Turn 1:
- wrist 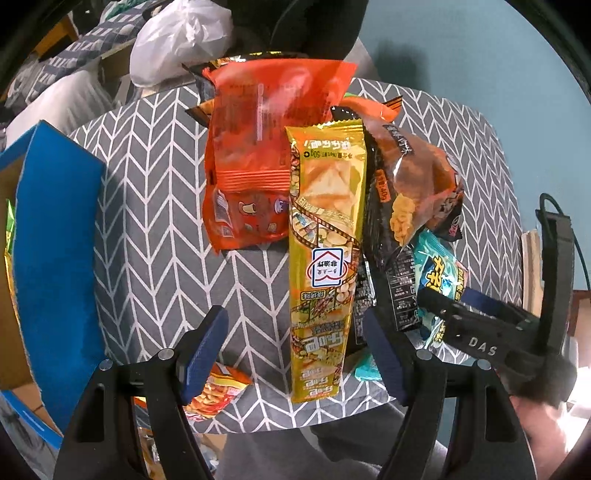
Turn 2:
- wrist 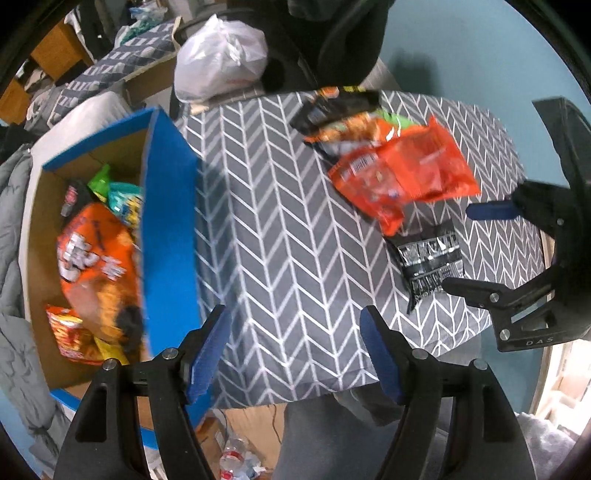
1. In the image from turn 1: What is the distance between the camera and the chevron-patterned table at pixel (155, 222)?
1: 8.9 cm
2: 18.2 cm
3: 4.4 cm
2
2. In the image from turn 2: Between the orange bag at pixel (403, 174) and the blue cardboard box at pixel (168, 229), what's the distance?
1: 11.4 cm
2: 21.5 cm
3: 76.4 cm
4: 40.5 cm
2
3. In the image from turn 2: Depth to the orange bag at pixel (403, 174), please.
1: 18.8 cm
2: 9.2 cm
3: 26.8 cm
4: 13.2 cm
1
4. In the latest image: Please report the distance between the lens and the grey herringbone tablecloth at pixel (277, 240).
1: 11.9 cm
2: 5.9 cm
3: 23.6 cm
3
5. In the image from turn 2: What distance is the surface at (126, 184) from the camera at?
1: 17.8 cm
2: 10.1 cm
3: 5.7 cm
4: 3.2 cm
1
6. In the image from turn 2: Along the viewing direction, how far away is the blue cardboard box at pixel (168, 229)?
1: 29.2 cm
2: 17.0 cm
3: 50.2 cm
2
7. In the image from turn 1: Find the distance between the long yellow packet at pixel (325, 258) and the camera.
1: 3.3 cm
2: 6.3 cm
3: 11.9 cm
3
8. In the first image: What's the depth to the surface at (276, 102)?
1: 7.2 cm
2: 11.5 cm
2
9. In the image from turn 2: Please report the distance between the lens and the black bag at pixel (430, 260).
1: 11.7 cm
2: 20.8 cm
2
